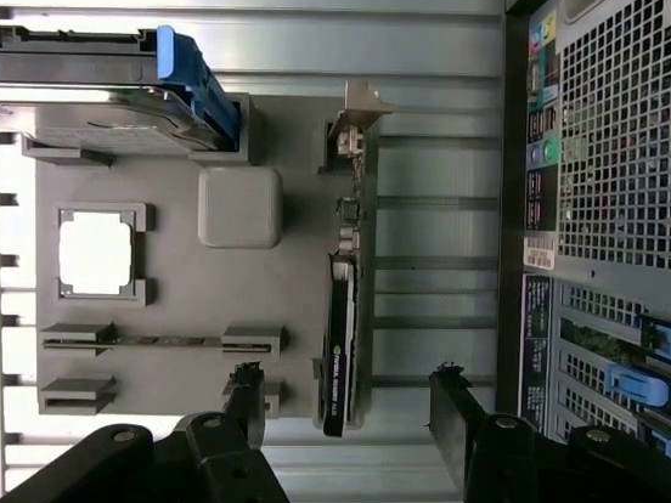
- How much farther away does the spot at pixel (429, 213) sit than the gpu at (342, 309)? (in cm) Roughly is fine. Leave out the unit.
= 8
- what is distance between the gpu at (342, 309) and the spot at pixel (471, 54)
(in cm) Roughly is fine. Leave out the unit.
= 19
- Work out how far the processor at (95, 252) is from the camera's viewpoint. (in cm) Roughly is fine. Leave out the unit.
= 29
